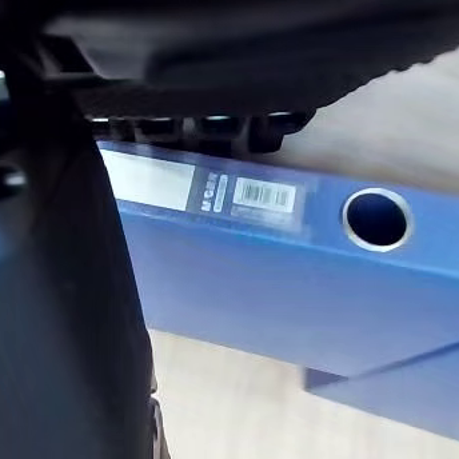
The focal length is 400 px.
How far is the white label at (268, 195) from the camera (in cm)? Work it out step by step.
Actual span: about 2.0 cm
Endpoints: (235, 190), (295, 200)
Span in the image = sqrt((295 - 235)^2 + (200 - 190)^2) = 61 px
Distance = focal length * actual span / span in the image = 400 * 2.0 / 61 = 13.1 cm
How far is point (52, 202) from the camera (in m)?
0.051
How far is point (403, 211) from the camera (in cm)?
12.9
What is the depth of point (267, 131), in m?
0.133
